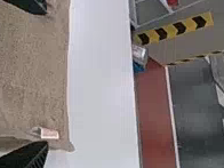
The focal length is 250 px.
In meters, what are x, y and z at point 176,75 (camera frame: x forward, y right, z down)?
(3.580, 0.956, -0.118)

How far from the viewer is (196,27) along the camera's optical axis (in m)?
2.200

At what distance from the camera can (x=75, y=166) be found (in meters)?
0.351

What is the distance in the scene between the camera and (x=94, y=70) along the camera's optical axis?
0.437 m

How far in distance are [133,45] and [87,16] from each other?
1.882m

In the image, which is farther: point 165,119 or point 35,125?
point 165,119

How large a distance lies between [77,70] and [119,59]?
139 mm

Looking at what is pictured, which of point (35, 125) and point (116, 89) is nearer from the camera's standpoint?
point (35, 125)

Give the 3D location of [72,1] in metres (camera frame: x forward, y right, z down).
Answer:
(0.432, -0.066, -0.141)

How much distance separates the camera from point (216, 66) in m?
6.545

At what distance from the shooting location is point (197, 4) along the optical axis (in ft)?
7.144

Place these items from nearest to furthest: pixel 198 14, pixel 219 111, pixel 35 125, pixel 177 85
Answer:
1. pixel 35 125
2. pixel 198 14
3. pixel 177 85
4. pixel 219 111

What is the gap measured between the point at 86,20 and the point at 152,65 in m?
2.460

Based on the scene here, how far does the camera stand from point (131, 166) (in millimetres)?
462

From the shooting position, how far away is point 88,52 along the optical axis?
1.431ft

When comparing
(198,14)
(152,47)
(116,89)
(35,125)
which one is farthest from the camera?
(152,47)

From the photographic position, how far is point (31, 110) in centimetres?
29.0

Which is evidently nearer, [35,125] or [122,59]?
[35,125]

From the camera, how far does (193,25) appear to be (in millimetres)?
2199

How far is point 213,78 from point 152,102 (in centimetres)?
448.8

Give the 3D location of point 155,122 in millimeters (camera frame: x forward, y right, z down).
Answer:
(2570, 451, 405)

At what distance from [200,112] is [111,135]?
432.8cm

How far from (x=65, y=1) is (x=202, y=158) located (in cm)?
402.0
